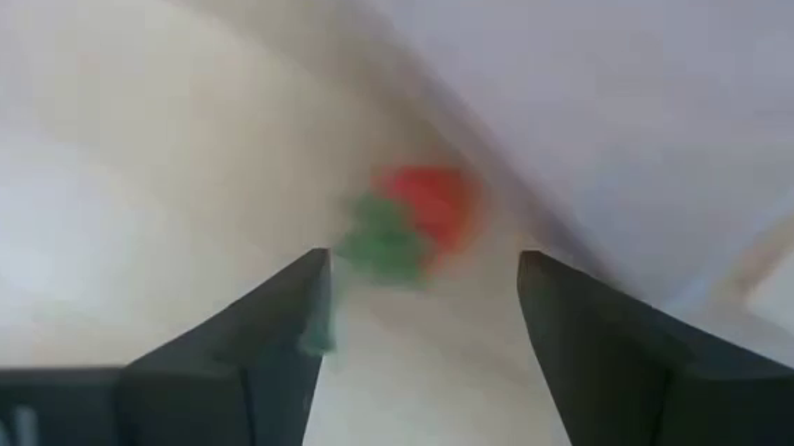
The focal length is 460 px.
[request] How much lateral travel brings the tool tip in line with the red strawberry?
[reply] Left by 2 mm
[request] What is the depth gap between the gripper fingertips and the red strawberry, along the approach direction only?
[reply] 9 mm
